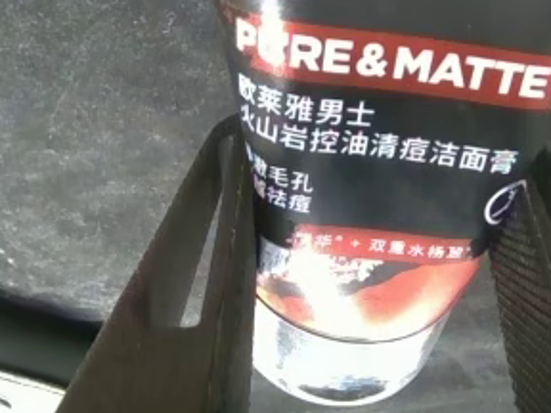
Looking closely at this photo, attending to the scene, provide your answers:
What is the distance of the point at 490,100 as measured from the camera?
8.0 centimetres

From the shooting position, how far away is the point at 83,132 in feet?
0.469

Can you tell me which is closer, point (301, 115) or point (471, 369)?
point (301, 115)

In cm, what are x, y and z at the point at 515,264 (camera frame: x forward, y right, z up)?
(9.6, 3.8, -0.9)

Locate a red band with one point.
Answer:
[383,60]

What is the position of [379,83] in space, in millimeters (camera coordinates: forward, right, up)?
(80, 14, 16)

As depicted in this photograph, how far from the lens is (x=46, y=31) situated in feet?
0.385

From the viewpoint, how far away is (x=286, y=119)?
86 mm

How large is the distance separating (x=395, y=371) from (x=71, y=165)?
0.090m

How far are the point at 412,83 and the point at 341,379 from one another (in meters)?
0.067

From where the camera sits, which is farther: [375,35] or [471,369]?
[471,369]

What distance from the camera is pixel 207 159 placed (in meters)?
0.104

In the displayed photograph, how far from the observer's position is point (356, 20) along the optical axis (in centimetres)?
7.5

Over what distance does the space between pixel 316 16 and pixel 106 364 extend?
4.9 centimetres

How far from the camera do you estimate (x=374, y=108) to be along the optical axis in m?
0.082

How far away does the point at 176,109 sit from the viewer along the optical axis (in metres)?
0.132

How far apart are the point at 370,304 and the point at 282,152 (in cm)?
3.4

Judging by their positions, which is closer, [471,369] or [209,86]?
[209,86]
